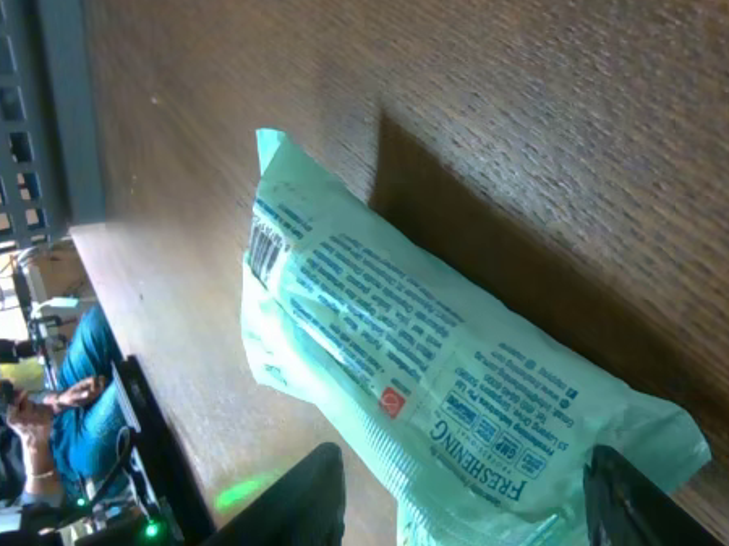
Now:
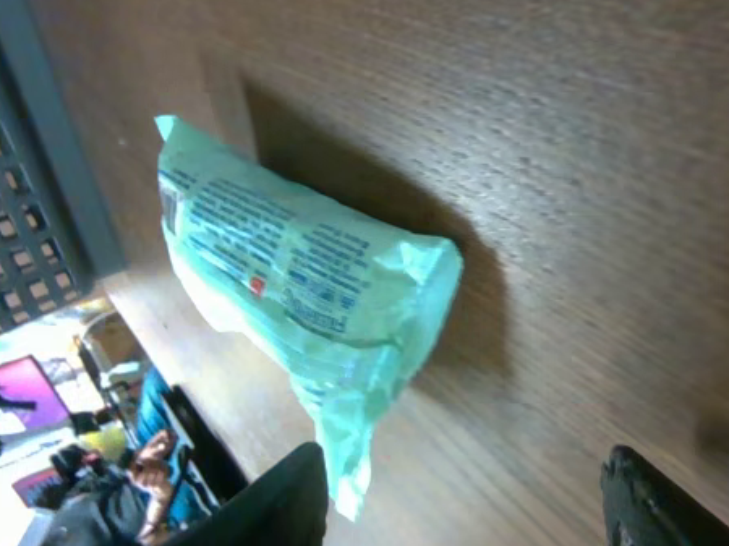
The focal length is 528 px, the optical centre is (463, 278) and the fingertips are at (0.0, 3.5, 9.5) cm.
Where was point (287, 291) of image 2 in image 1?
[442, 424]
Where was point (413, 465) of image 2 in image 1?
out of view
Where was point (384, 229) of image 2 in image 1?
[595, 374]
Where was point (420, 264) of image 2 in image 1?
[642, 432]
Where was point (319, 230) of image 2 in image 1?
[501, 353]
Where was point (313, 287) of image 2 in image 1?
[484, 431]
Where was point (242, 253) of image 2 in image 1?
[373, 349]
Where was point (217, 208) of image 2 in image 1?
[343, 277]
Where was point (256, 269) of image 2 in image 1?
[394, 379]
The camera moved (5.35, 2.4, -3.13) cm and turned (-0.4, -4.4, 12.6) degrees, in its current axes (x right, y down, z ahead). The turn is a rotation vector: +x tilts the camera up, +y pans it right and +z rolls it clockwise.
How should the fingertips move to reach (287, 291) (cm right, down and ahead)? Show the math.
Same point in image 1: (442, 424)
Lens distortion: small
With the camera's turn undone = (442, 424) rotated by (0.4, 4.4, -12.6) degrees = (514, 417)
Parallax in x = 514 − 287 = 227 px
Pixels from centre = 514 − 463 = 51 px
Depth = (focal length × move right − pixels from centre × move ahead) ÷ parallax = (528 × 5.35 − 51 × (-3.13)) ÷ 227 = (2824.8 − (-159.63)) ÷ 227 = 2984.43 ÷ 227 = 13.1 cm
Right of the camera = (x − centre x) × depth ÷ focal length = (287 − 463) × 13.1 ÷ 528 = -4.4 cm
Down from the camera = (y − centre y) × depth ÷ focal length = (291 − 278) × 13.1 ÷ 528 = 0.3 cm
Offset = (right, down, depth) − fingertips = (-4.4, 0.3, 13.1) − (0.0, 3.5, 9.5) = (-4.4, -3.2, 3.6) cm
Between the fingers? no
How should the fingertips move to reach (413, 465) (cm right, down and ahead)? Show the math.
Same point in image 1: out of view, so can't triangulate
Depth by eye ≈ 18.6 cm
Right of the camera = (x − centre x) × depth ÷ focal length = (413 − 463) × 18.6 ÷ 528 = -1.8 cm
Down from the camera = (y − centre y) × depth ÷ focal length = (465 − 278) × 18.6 ÷ 528 = 6.6 cm
Offset = (right, down, depth) − fingertips = (-1.8, 6.6, 18.6) − (0.0, 3.5, 9.5) = (-1.8, 3.1, 9.1) cm
Between the fingers? no
